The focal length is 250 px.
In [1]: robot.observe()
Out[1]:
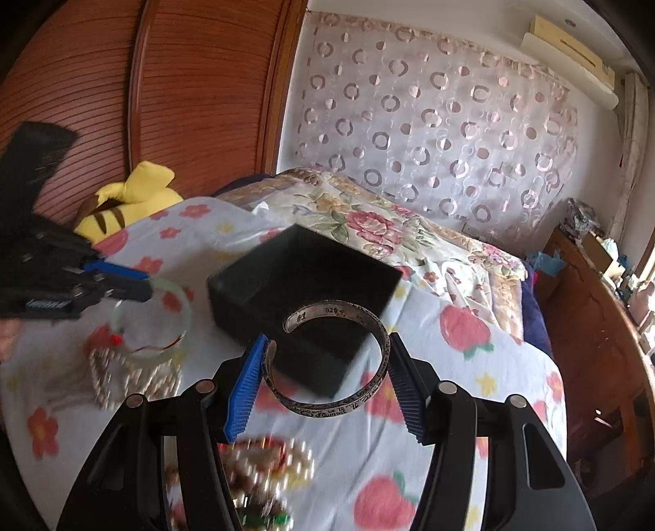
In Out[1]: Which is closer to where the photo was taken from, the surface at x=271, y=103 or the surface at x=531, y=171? surface at x=271, y=103
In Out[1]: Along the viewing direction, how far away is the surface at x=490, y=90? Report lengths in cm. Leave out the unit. 113.1
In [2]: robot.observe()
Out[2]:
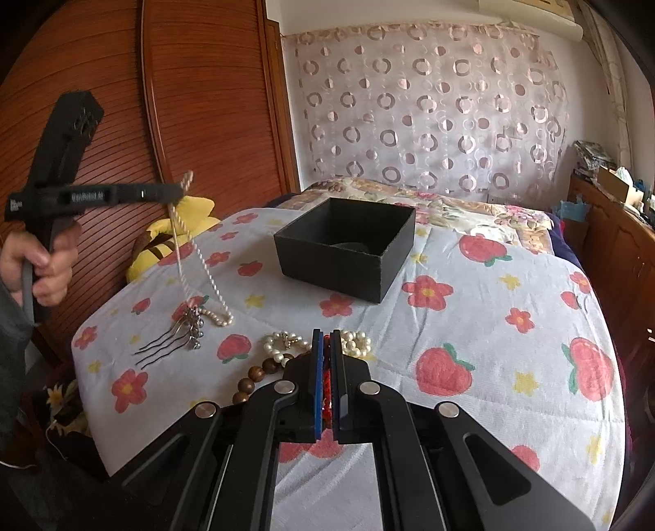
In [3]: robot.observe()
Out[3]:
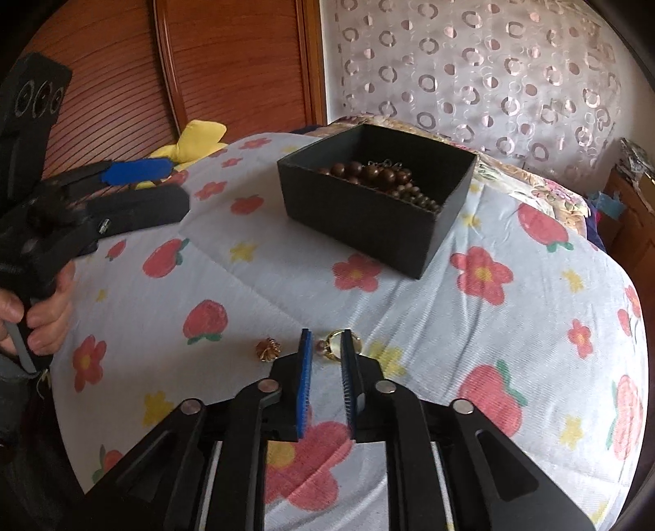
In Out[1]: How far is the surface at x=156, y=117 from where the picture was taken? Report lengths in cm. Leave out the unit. 57.3
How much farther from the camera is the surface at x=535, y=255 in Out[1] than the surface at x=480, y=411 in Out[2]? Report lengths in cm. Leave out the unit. 111.9
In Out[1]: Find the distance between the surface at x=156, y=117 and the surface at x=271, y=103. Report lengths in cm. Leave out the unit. 63.9
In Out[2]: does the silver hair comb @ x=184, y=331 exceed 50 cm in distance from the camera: no
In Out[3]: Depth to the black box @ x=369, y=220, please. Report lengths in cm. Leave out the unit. 15.8
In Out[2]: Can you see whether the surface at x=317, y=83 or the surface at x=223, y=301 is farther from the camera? surface at x=317, y=83
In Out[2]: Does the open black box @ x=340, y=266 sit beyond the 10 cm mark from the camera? yes
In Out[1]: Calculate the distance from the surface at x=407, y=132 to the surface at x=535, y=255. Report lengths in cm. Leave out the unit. 128.5
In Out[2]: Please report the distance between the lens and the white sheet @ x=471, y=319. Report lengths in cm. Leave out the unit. 21.3
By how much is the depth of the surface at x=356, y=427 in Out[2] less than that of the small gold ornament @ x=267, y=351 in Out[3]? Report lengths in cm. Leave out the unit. 6.8
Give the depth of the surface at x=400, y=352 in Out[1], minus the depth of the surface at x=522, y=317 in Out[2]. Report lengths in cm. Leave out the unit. -10.0
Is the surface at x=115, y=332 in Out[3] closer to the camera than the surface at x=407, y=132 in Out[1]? yes
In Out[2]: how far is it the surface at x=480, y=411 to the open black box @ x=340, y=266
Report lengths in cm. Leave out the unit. 18.1
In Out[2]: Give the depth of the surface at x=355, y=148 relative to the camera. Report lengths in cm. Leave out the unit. 197.0
